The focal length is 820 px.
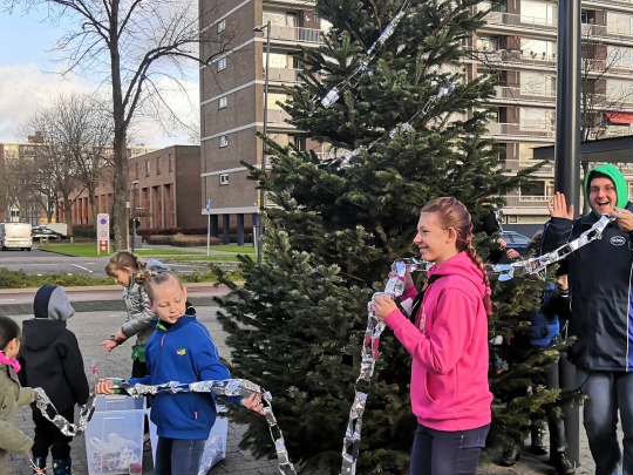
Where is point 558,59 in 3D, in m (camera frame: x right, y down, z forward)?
(1.83, -1.35, 6.10)

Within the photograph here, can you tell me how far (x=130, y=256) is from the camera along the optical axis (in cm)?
659

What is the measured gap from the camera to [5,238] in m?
61.8

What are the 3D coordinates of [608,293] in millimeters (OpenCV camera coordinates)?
(1751, 335, 4761)

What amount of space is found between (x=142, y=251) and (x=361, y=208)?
51.8 metres

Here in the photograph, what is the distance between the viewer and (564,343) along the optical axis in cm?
516

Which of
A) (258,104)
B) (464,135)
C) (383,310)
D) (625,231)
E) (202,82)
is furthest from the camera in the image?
(202,82)

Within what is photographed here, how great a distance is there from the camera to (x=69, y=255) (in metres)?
52.9

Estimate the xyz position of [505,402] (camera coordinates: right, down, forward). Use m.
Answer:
(1.23, 1.08, 5.24)

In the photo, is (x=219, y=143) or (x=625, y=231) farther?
(x=219, y=143)

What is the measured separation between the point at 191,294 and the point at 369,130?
18.7 metres

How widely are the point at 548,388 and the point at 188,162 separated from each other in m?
74.4

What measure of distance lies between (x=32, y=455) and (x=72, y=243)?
68801mm

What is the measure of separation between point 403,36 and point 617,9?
68.6m

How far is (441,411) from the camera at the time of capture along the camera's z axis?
11.2 feet

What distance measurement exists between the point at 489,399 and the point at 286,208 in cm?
227

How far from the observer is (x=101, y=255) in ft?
167

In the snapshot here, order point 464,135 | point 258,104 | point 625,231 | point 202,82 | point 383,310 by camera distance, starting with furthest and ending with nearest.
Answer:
point 202,82 > point 258,104 > point 464,135 > point 625,231 > point 383,310

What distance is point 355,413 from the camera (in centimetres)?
440

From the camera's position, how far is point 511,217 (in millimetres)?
64748

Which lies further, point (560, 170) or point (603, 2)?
point (603, 2)

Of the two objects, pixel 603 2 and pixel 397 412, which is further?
pixel 603 2

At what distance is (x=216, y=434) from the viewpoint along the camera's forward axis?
653 cm
